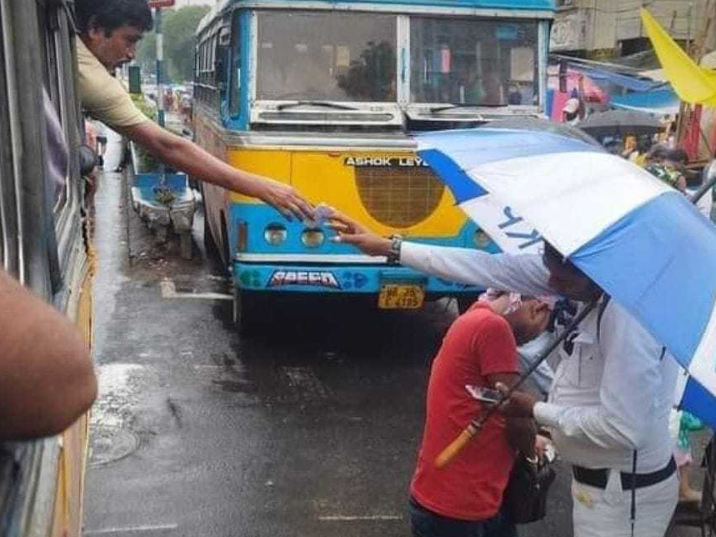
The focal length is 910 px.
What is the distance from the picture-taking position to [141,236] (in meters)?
12.1

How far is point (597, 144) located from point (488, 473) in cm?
125

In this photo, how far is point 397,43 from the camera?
6745 millimetres

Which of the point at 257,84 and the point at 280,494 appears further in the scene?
the point at 257,84

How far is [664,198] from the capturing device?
2568 millimetres

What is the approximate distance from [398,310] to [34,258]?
23.1ft

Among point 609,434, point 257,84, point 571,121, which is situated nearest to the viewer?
point 609,434

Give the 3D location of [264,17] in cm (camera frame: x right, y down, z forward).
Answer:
(-68, -182, 660)

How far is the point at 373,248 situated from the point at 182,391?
3.14 meters

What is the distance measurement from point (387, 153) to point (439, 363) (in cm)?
357

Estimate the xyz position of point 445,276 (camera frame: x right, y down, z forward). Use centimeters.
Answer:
(33, 3, 351)

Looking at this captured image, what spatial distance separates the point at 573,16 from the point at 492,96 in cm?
2259

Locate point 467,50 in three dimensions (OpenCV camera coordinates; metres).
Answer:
(0.82, -1.64, 6.91)

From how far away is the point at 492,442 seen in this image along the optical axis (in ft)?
10.1

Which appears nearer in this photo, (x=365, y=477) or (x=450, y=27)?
(x=365, y=477)

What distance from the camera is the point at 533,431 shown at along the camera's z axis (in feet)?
10.2

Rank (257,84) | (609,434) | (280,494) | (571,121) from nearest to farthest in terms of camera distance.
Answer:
(609,434), (280,494), (257,84), (571,121)

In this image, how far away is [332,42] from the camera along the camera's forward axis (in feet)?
21.8

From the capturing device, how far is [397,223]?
262 inches

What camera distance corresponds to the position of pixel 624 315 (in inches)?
108

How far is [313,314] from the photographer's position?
8354mm

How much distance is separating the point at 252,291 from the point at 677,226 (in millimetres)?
4973

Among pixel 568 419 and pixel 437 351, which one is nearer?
pixel 568 419
